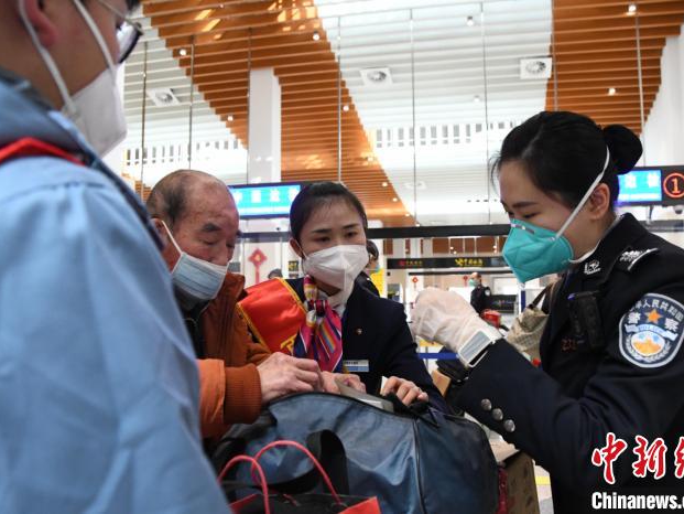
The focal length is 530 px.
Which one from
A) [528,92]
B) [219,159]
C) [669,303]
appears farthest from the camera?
[219,159]

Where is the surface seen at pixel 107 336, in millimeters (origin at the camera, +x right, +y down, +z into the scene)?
(-167, 57, 380)

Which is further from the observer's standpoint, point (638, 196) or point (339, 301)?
point (638, 196)

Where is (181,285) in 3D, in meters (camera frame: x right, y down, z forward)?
(-0.47, 0.08, 1.56)

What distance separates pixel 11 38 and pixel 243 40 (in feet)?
26.8

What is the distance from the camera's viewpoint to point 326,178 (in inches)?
546

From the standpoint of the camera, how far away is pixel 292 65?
8656 millimetres

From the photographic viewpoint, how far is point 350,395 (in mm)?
1084

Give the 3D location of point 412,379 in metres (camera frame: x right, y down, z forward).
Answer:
(0.23, 0.40, 1.71)

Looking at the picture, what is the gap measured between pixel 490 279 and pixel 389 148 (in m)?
4.30

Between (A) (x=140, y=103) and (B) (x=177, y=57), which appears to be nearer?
(B) (x=177, y=57)

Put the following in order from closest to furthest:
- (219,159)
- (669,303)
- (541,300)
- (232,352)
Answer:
(669,303), (232,352), (541,300), (219,159)

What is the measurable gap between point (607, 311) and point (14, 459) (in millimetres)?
1172

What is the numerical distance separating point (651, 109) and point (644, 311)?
10.2 meters

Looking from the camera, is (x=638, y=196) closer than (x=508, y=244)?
No

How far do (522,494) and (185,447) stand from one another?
1151mm

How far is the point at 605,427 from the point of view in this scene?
108 centimetres

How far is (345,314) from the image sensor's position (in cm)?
193

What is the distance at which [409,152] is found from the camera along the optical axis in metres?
11.6

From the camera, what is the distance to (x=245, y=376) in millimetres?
1054

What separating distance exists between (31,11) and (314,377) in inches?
33.1

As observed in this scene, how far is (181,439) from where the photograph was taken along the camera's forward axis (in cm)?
39

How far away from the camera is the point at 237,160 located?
11.8 meters
